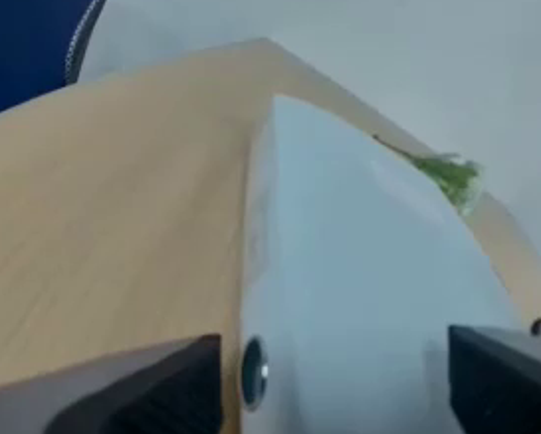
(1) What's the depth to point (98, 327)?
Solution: 14.0 cm
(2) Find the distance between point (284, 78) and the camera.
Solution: 56.7 cm
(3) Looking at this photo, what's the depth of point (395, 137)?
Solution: 68.2 cm
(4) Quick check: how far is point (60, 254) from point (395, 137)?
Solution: 71.2 cm
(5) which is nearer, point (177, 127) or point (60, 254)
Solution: point (60, 254)
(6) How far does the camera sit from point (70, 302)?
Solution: 14.1 cm
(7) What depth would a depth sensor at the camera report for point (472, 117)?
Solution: 72.1 cm
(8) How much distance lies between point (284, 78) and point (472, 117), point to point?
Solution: 58.6 cm
